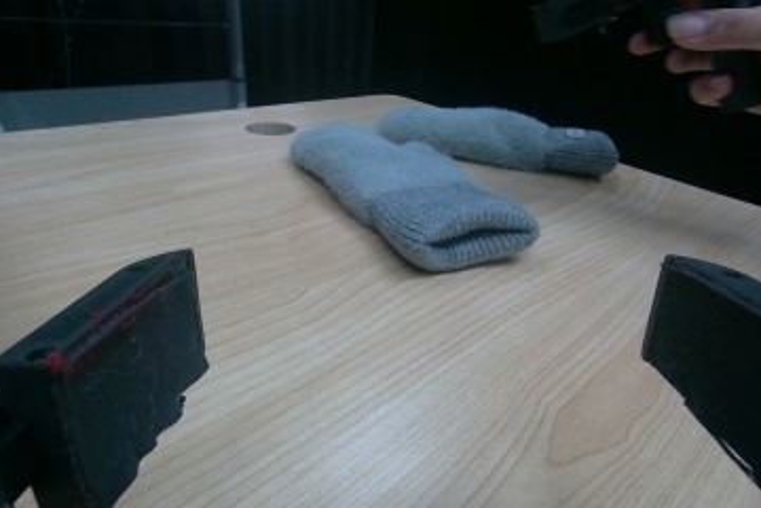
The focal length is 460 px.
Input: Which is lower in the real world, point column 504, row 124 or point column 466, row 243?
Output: Point column 466, row 243
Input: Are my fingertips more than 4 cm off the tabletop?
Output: Yes
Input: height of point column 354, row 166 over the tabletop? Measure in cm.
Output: 2.8 cm
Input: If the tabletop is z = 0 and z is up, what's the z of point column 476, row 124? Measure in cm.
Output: 3.4 cm
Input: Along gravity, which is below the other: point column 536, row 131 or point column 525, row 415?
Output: Point column 525, row 415
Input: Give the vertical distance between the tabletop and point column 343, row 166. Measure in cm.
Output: 2.6 cm
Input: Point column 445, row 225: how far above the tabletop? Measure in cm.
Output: 2.8 cm
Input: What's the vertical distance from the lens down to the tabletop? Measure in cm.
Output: 13.1 cm
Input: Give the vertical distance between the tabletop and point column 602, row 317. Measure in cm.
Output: 0.0 cm
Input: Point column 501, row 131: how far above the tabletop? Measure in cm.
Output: 3.1 cm
